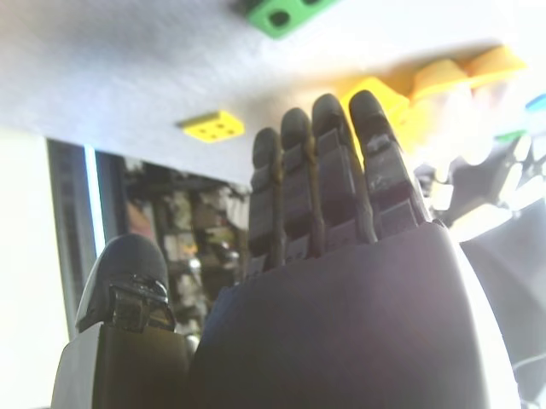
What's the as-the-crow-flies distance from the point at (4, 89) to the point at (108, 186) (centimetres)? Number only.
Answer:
33.9
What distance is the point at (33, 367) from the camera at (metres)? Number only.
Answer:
0.323
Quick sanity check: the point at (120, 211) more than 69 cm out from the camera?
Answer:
No.
